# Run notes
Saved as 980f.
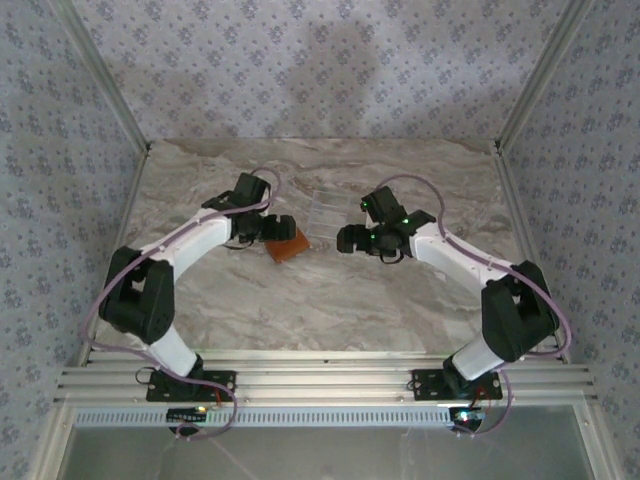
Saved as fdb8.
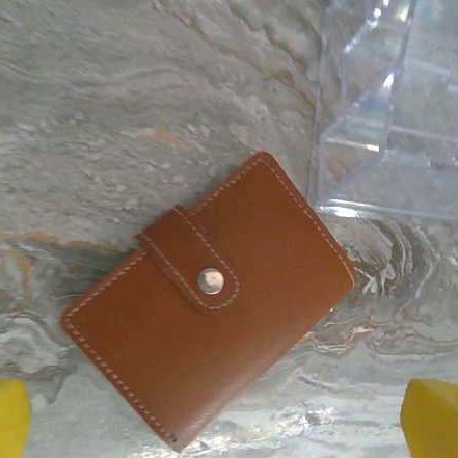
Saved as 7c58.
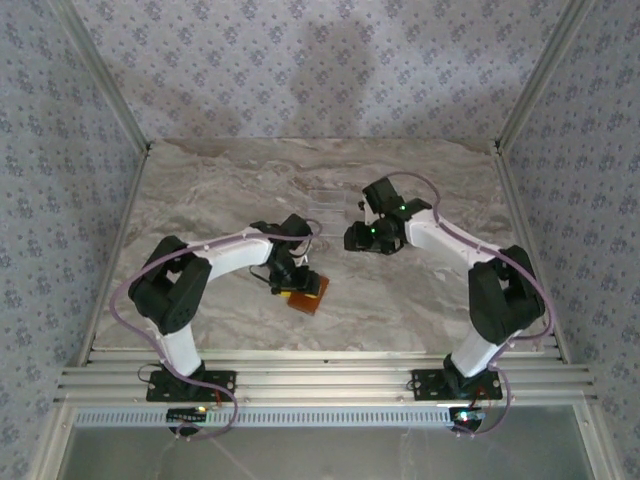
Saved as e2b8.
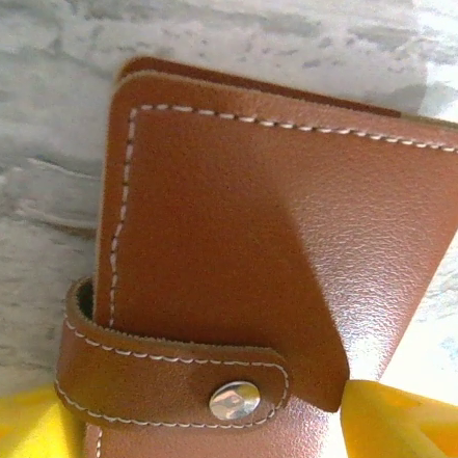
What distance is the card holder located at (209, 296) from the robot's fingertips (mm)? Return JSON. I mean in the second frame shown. {"estimate_mm": 62}
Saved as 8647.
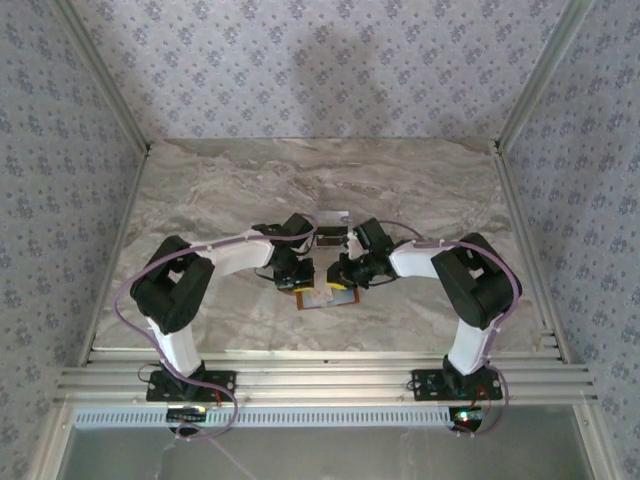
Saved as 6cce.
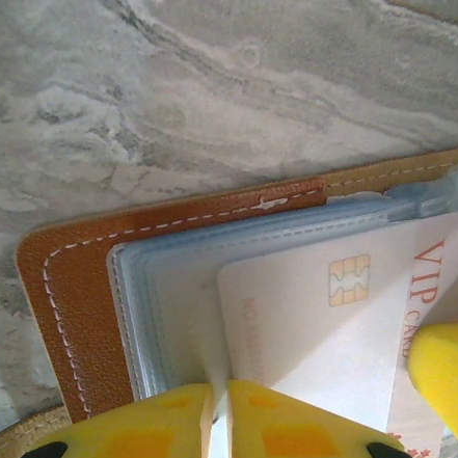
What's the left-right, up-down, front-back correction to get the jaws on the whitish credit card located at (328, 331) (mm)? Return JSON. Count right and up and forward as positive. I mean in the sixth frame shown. {"right_mm": 25, "up_mm": 17, "forward_mm": 4}
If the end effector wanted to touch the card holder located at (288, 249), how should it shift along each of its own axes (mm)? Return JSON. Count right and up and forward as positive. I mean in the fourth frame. {"right_mm": 12, "up_mm": 42, "forward_mm": -6}
